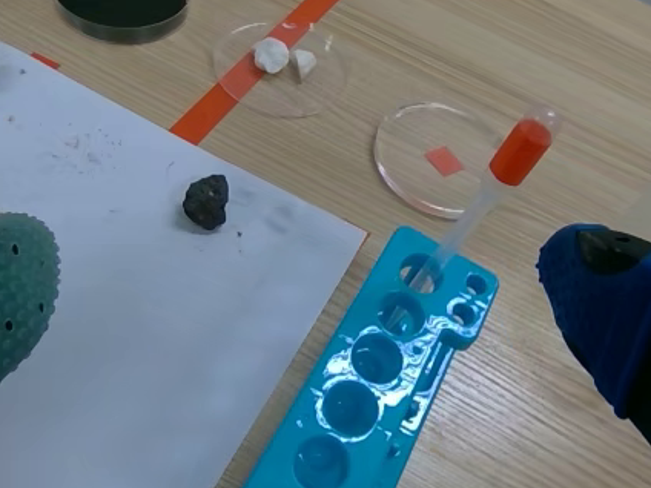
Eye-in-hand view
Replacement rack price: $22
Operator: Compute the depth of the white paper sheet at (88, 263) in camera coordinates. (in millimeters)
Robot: Maybe 309mm.
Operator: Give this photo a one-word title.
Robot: Laboratory
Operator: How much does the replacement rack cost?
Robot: $22
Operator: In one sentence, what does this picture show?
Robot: A wooden table holds a dark rocky lump on white paper, a blue rack with a red-topped dropper in it, and clear round dishes, with gripper fingers at the edges.
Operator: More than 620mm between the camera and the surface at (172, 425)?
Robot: No.
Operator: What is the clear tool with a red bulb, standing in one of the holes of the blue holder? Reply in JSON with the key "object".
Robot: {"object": "pipette"}
